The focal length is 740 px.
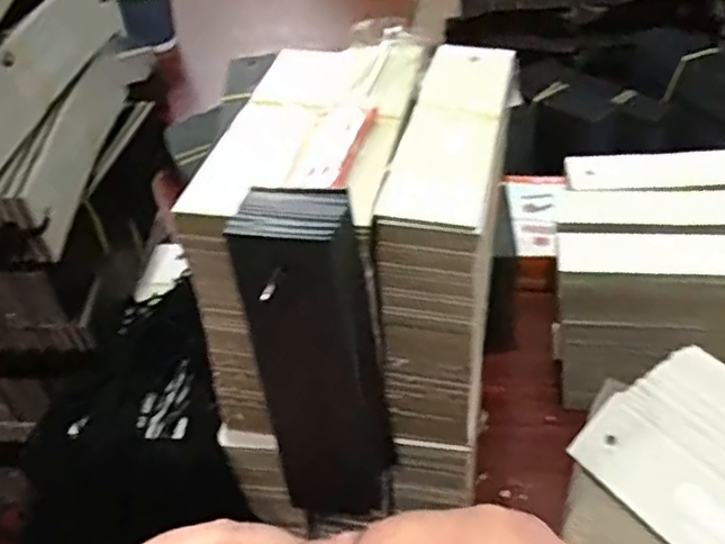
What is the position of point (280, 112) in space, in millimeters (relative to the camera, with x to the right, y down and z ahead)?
(-34, -66, 304)

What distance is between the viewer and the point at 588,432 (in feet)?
1.057

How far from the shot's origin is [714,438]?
0.298 meters

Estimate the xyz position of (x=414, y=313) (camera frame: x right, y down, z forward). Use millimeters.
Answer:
(18, 14, 252)

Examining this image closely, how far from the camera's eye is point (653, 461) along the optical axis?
0.992ft

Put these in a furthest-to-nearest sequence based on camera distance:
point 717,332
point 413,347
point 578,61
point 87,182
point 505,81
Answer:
1. point 578,61
2. point 717,332
3. point 87,182
4. point 505,81
5. point 413,347

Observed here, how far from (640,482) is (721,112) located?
0.319m

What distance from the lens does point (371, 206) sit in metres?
0.233

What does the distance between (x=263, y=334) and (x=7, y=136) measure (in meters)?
0.129

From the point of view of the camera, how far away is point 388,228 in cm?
23.1

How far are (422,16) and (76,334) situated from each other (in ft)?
2.083

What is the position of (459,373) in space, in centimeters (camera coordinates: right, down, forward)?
(3.5, 3.7, 26.6)

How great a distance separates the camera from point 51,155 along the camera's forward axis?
11.57 inches

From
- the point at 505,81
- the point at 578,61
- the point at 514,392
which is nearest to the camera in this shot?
the point at 505,81

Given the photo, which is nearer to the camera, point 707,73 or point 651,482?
point 651,482

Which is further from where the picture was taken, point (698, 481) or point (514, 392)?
point (514, 392)

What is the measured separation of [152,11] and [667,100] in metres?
0.594

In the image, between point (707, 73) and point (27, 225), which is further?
point (707, 73)

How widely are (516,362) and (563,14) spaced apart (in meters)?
0.308

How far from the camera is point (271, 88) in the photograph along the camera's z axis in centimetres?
31.1

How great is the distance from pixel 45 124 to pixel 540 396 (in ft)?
1.018

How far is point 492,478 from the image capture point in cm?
40.1

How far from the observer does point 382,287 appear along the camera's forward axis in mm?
247
